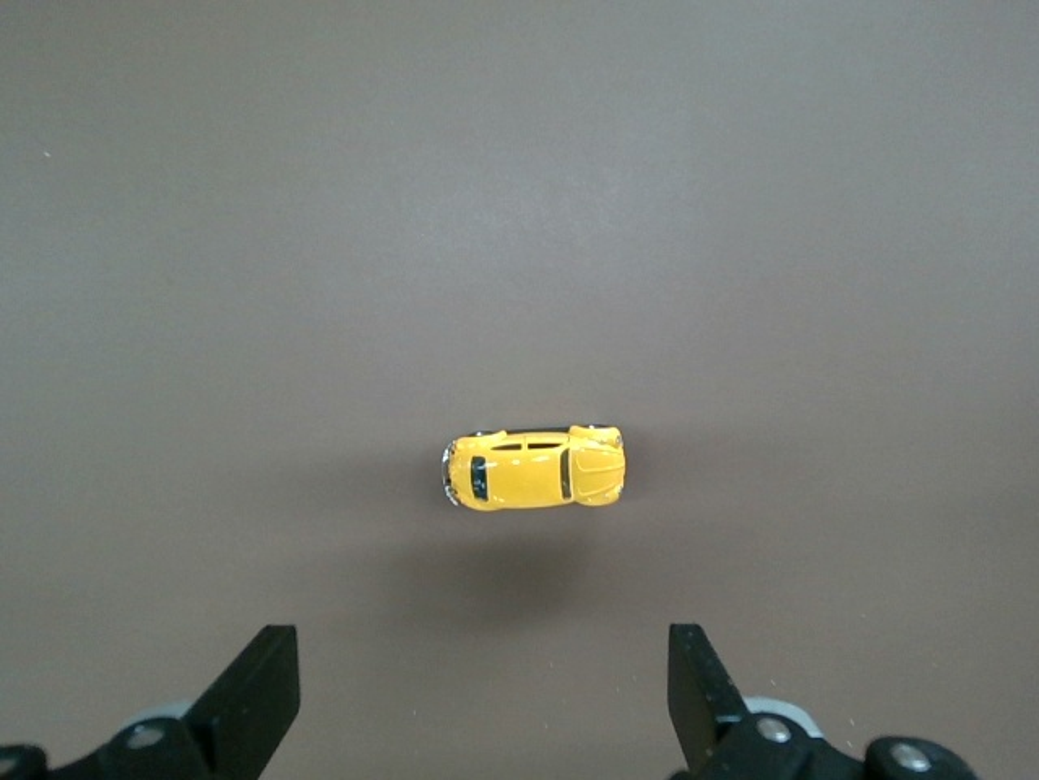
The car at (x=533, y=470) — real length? 10.8 cm
